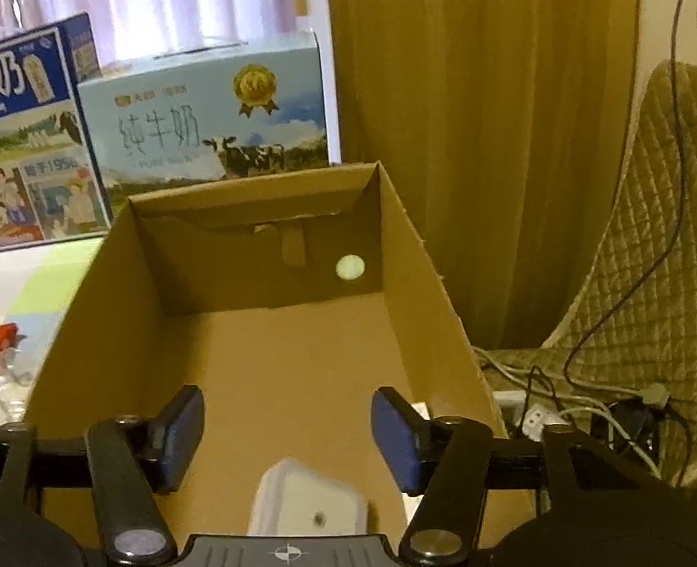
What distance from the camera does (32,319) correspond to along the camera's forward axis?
45.9 cm

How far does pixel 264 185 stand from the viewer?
0.390 metres

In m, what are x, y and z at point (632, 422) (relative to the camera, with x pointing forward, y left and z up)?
(0.635, -0.419, -0.199)

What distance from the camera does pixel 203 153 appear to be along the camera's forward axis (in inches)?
21.18

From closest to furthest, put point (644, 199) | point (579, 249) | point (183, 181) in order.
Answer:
point (183, 181)
point (644, 199)
point (579, 249)

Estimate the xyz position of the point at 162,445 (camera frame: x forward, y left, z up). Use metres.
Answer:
(0.094, 0.037, -0.033)

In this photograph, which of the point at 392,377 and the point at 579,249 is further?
the point at 579,249

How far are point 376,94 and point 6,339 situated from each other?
0.553 meters

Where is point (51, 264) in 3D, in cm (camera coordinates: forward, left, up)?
(54.2, 36.1, 2.2)

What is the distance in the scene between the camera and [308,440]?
34.6 cm

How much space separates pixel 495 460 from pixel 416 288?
234 millimetres

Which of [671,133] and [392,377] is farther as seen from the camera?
[671,133]

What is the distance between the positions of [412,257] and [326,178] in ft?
0.370

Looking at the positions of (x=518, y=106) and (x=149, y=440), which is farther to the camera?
(x=518, y=106)

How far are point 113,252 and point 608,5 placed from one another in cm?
76.1

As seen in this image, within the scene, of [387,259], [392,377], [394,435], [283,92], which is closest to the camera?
[394,435]

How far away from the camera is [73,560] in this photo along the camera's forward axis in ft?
0.150

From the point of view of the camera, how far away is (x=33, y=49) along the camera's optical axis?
0.435 meters

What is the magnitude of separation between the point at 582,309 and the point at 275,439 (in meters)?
0.651

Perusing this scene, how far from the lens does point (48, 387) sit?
0.717ft

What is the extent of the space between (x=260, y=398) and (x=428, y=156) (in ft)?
1.593

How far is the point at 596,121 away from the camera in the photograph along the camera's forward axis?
0.736 meters

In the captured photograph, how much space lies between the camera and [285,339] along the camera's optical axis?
1.404 ft
